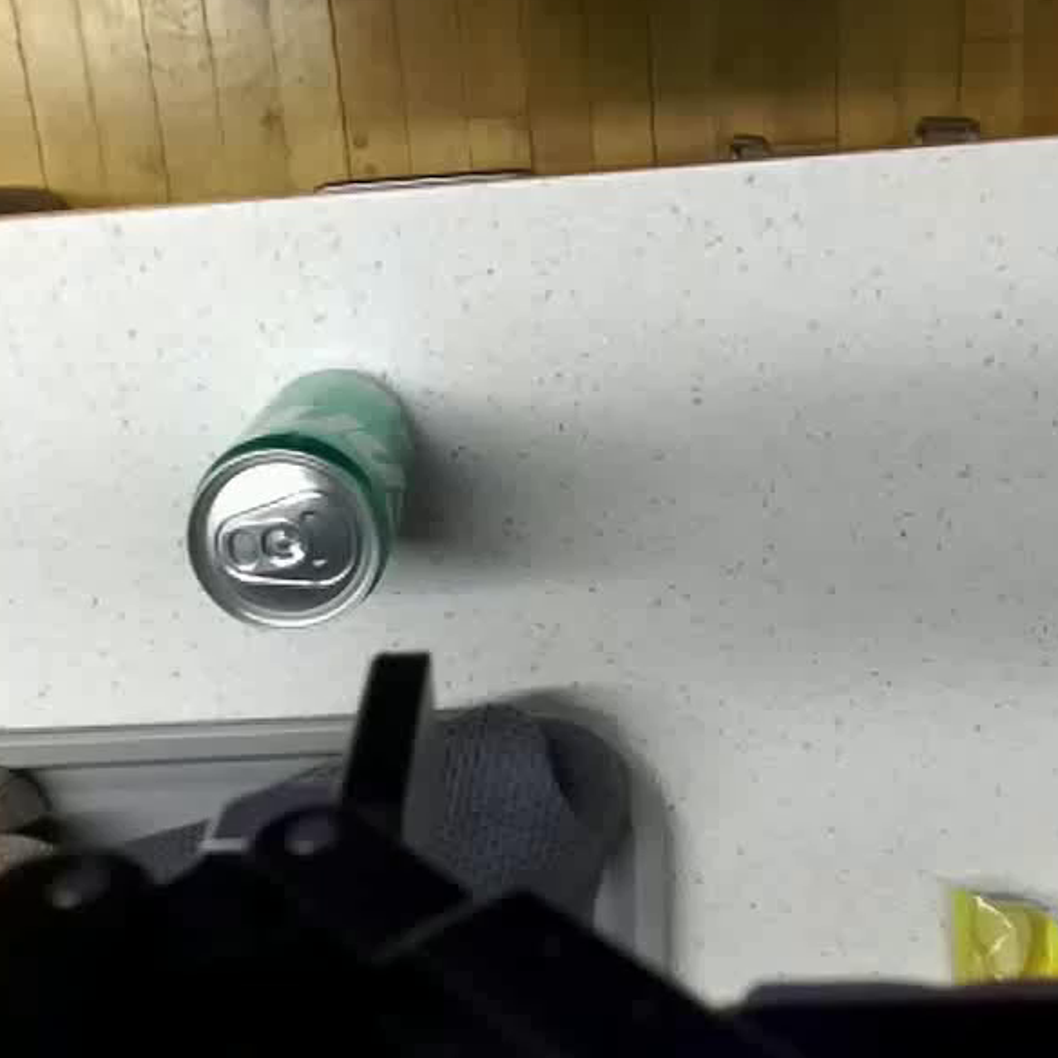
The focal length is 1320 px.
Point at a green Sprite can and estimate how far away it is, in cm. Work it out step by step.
Pixel: (292, 522)
Edge pixels: (238, 439), (383, 570)
Span in the image = sqrt((383 - 238)**2 + (570 - 439)**2) = 195 px
Actual span ~ 5.4 cm
Depth = focal length * actual span / span in the image = 1320 * 5.4 / 195 = 36.6 cm
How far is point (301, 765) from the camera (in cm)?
49.6
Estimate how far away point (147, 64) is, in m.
1.264
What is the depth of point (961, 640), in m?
0.491
